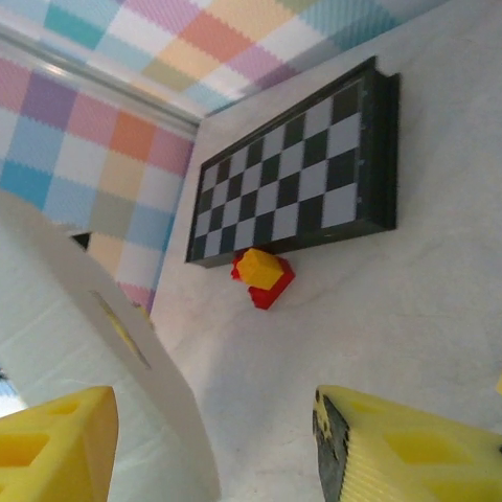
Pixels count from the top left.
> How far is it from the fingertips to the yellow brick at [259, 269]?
about 39.2 cm
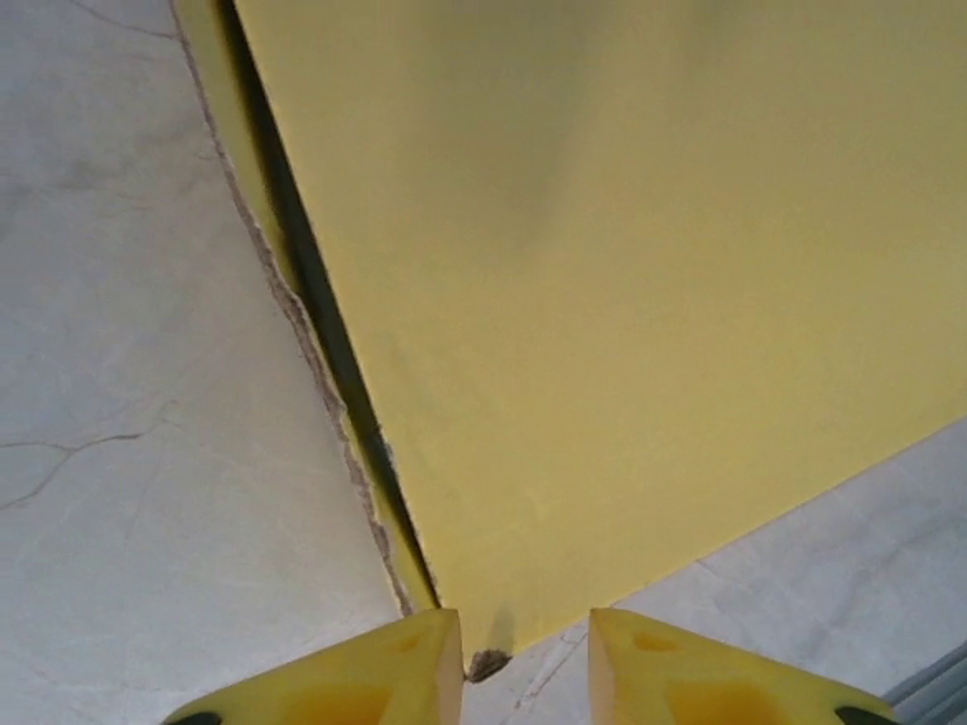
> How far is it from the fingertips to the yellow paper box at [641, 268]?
about 7.0 cm
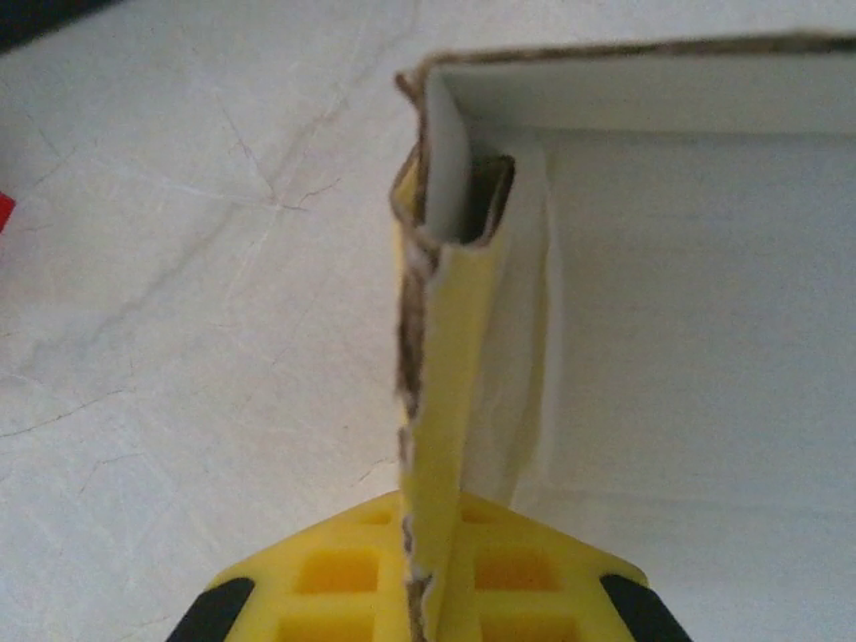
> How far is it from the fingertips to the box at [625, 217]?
about 7.4 cm
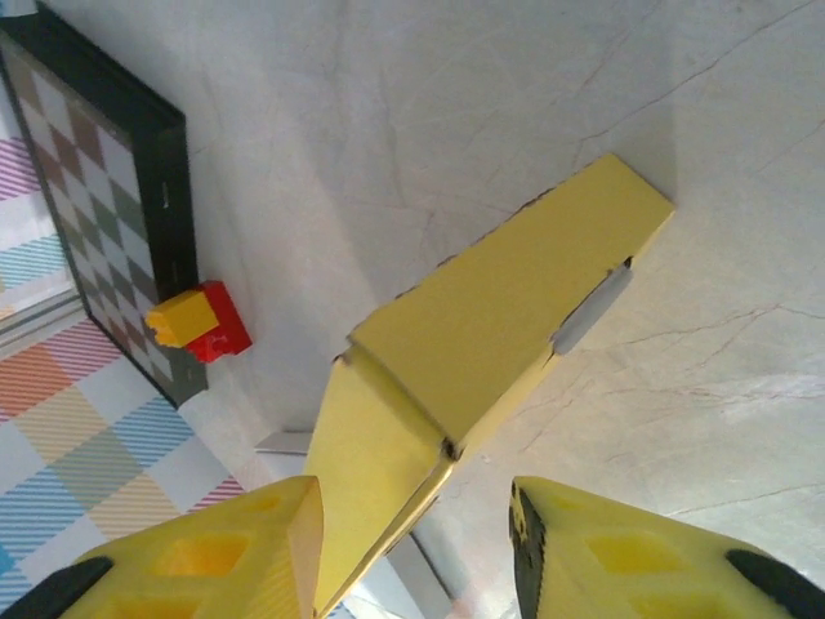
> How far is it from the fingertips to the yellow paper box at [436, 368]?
about 2.6 cm
